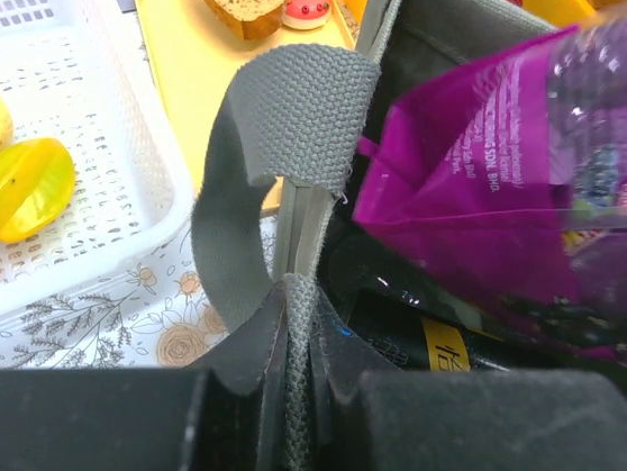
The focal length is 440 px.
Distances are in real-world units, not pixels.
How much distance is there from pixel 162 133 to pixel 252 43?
21.9 cm

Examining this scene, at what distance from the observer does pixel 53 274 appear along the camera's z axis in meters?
0.269

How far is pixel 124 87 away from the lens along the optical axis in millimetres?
353

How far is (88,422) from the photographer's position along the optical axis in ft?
0.101

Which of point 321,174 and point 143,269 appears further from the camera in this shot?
point 143,269

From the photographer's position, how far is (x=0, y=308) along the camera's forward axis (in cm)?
25.6

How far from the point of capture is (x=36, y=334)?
1.119ft

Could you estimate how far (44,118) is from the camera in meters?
0.414

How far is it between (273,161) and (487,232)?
0.061 m

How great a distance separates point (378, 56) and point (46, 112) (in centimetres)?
40.7

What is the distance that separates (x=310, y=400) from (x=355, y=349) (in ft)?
0.046

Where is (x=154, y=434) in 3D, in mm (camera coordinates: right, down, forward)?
(-12, 15, 33)

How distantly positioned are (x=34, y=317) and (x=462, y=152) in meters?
0.359

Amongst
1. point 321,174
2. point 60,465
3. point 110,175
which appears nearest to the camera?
point 60,465

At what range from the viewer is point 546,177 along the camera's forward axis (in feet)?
0.345

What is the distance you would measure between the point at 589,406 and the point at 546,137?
0.089 meters

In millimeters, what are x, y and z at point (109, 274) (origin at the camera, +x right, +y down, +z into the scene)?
(-173, 33, 367)

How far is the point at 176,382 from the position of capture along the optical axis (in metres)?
0.036

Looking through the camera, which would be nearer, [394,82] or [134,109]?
[394,82]

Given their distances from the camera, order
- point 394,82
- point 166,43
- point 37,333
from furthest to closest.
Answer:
point 166,43 > point 37,333 > point 394,82

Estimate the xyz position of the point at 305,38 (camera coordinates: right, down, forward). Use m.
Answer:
(-0.010, -0.221, 0.497)

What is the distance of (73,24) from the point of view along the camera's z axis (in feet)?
1.469

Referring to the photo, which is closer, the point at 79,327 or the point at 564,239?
the point at 564,239
